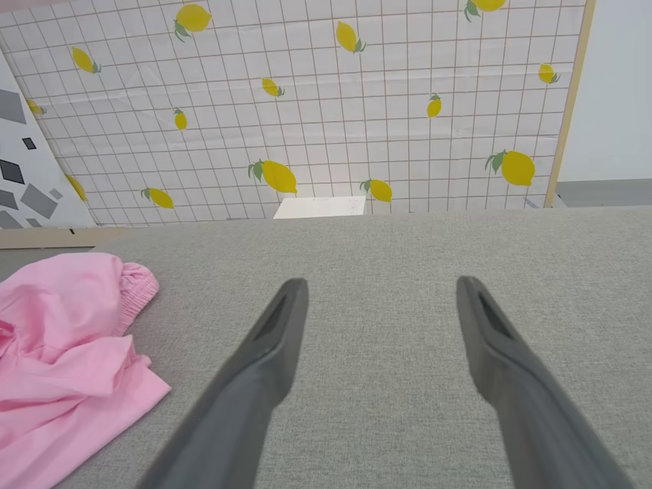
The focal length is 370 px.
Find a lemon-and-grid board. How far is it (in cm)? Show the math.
Location: (226, 106)
Endpoints: (34, 112), (563, 112)
Size in pixels = 563 - 34 = 529 px
Actual size: about 124.3 cm
Distance = focal length * actual size / size in pixels = 370 * 124.3 / 529 = 86.9 cm
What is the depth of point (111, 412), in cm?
23.5
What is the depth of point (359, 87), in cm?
80.5
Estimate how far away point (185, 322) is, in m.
0.31
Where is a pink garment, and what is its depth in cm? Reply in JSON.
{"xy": [18, 382], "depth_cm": 21.5}
